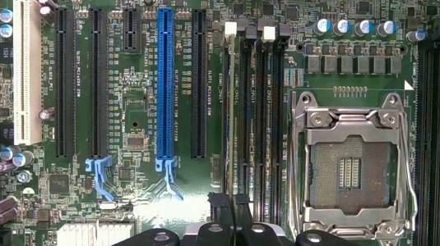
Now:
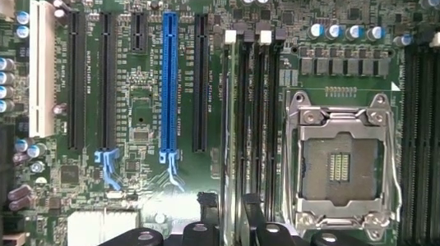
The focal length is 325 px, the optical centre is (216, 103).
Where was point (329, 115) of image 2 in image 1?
[338, 117]
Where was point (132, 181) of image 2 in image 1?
[127, 191]
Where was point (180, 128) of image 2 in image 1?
[177, 133]
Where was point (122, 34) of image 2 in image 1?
[113, 32]
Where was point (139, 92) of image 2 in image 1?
[133, 94]
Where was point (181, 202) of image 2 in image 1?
[180, 211]
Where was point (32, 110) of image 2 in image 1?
[17, 115]
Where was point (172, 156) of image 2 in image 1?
[169, 163]
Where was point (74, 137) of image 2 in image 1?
[63, 144]
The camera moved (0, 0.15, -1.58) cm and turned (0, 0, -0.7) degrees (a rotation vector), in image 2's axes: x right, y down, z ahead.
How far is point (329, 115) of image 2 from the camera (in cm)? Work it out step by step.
In image 1: (338, 117)
Lens distortion: small
Without the rotation = (338, 117) rotated by (0, 0, 0.7) degrees = (338, 118)
Disparity in x = 338 - 329 = 9 px, too small to triangulate
Depth ≈ 21.6 cm
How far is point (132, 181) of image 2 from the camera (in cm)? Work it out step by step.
In image 1: (127, 191)
Lens distortion: small
Without the rotation = (127, 191) rotated by (0, 0, 0.7) degrees = (126, 190)
Disparity in y = 190 - 181 = 9 px, too small to triangulate
Depth ≈ 21.8 cm
